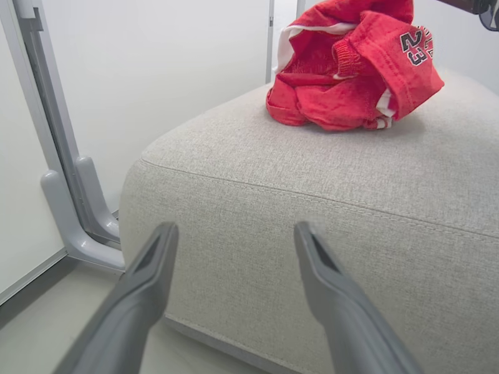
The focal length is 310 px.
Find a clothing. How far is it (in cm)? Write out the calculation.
Position in the image: (351, 63)
Opposite edges: (277, 62), (433, 62)
Span in pixels = 433 - 277 = 156 px
Actual span ≈ 17.4 cm
Distance from the camera = focal length × actual span / span in pixels = 310 × 17.4 / 156 = 34.6 cm
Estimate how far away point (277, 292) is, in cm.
32.3
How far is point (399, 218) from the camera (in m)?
0.266
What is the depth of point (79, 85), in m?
0.582
